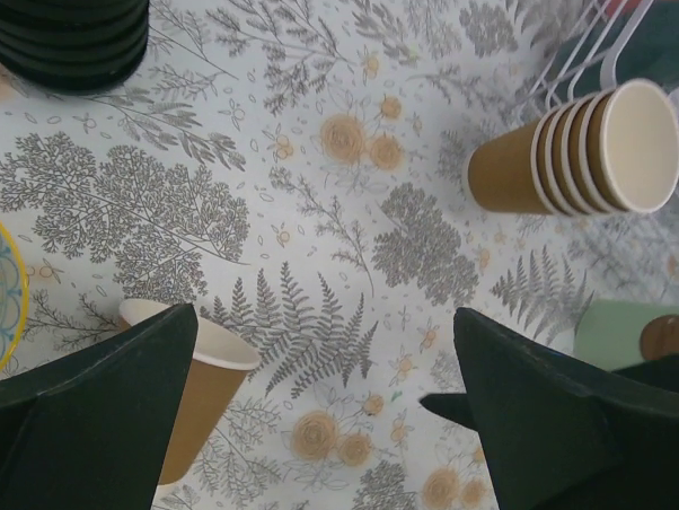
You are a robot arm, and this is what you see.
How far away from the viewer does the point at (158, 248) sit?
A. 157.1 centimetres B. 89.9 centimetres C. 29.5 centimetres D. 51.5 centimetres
C.
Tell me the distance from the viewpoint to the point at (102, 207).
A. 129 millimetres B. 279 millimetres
B.
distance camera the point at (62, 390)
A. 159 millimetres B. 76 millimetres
B.
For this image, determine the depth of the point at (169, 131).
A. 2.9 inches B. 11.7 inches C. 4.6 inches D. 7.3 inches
B.
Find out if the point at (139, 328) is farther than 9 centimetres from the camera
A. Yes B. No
A.
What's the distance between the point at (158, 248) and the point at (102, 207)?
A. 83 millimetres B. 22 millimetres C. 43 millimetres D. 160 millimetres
C.
